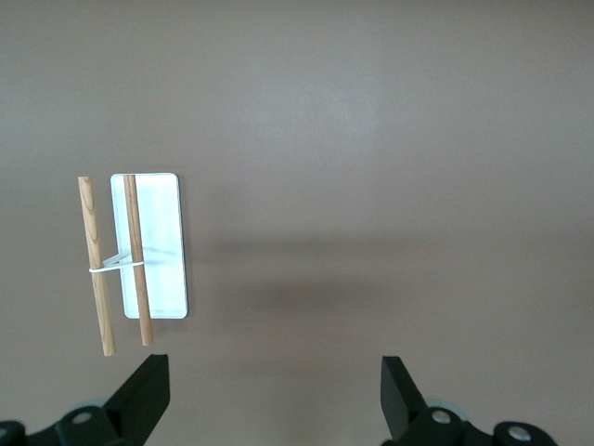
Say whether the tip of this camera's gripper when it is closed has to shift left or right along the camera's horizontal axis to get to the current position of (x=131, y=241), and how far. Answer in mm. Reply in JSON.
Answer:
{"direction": "left", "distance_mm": 215}

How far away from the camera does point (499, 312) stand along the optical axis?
0.582m

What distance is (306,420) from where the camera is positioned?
0.629 metres

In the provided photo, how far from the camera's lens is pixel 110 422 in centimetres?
10.6

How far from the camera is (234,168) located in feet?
1.840

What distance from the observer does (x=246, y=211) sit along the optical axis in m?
0.571

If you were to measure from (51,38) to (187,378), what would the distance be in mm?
583

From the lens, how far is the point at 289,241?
22.69 inches

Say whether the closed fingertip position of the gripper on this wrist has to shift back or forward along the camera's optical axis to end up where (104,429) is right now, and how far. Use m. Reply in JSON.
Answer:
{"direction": "back", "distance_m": 0.066}

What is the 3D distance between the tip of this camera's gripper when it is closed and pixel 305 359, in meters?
0.474

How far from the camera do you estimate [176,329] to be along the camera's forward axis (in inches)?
24.00

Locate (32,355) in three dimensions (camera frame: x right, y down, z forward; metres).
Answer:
(-0.472, 0.226, 0.629)

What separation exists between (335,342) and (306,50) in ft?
1.514

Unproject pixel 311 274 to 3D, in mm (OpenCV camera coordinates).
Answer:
(19, 77, 584)

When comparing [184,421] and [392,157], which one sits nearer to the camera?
[392,157]

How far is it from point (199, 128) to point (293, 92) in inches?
6.11

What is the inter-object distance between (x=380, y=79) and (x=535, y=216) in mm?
319

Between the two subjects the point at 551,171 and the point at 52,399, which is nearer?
the point at 551,171

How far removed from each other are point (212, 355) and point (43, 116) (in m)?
0.470

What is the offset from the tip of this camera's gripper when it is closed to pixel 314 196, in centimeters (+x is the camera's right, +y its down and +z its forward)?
(3.3, -11.0, 39.9)

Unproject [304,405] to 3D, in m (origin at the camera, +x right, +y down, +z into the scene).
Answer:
(0.009, 0.311, 0.624)

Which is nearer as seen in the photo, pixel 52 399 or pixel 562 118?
pixel 562 118

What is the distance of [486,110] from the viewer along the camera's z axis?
0.532 metres

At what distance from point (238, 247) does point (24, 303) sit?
0.388 m

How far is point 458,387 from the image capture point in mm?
607
